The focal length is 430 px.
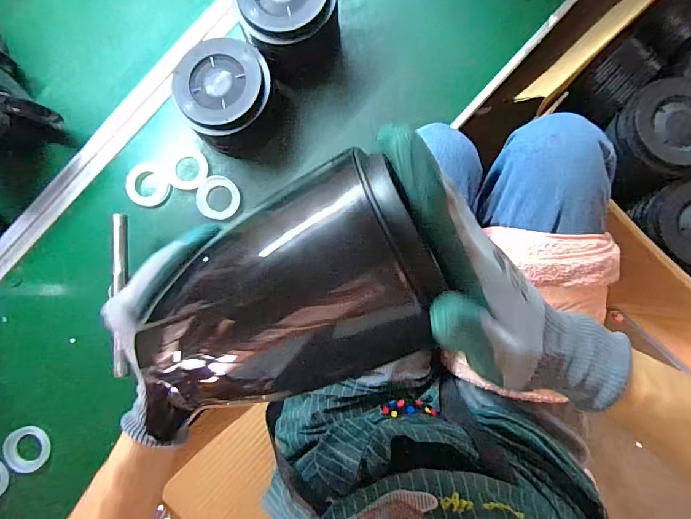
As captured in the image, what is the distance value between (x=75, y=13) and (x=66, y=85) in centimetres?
12.0

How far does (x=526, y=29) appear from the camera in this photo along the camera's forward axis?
58.1cm

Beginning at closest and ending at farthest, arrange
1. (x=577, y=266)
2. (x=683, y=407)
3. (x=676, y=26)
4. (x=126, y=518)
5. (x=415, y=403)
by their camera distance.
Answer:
(x=683, y=407) < (x=126, y=518) < (x=577, y=266) < (x=415, y=403) < (x=676, y=26)

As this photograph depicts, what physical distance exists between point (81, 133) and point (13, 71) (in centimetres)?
10.7

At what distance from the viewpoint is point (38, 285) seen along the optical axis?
616 millimetres

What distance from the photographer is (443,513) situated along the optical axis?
1.087 ft

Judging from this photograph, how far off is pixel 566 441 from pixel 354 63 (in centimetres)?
54.4

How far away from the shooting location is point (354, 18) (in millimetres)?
597

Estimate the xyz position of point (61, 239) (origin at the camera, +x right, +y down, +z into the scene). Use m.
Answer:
(-0.418, -0.029, 0.618)

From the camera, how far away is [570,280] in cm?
41.8

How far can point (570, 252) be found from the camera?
416 millimetres

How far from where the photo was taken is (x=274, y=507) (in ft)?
1.600

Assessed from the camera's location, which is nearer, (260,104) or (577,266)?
(577,266)

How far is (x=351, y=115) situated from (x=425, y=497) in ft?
1.545

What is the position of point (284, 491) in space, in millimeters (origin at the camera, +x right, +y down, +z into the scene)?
(-68, 256, 472)

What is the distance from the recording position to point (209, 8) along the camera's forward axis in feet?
2.054

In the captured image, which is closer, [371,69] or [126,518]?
[126,518]

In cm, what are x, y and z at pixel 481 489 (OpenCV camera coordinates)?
(11.6, 19.8, 36.9)

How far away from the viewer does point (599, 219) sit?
0.435m

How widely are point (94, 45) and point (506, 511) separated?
765mm

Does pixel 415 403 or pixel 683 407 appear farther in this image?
pixel 415 403

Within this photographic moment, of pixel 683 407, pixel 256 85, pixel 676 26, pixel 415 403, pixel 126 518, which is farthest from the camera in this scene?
pixel 676 26

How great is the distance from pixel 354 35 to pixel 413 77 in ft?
0.338
